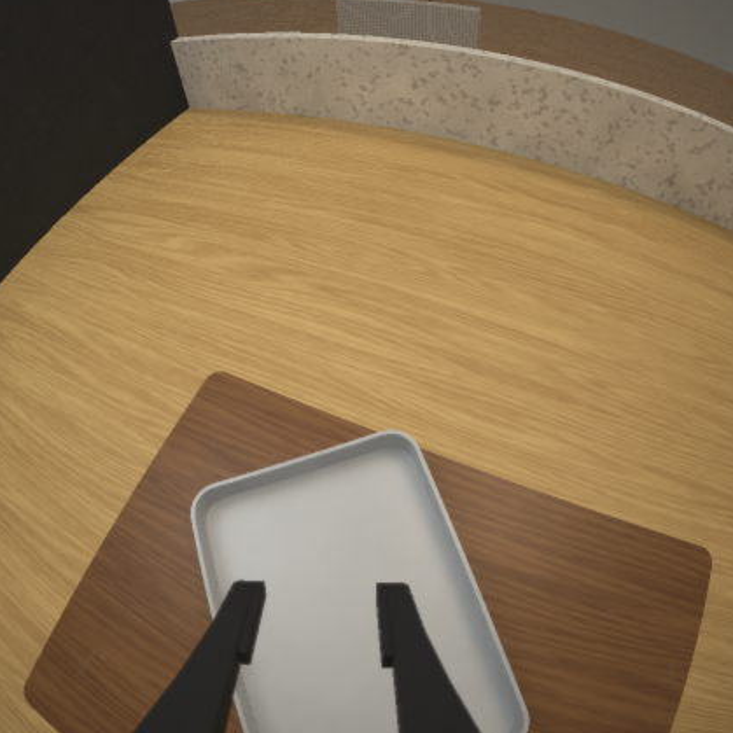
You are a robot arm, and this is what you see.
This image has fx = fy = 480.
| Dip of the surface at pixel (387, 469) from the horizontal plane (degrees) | 0 |
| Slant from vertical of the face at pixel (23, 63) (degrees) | 0 |
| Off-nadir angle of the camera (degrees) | 33 |
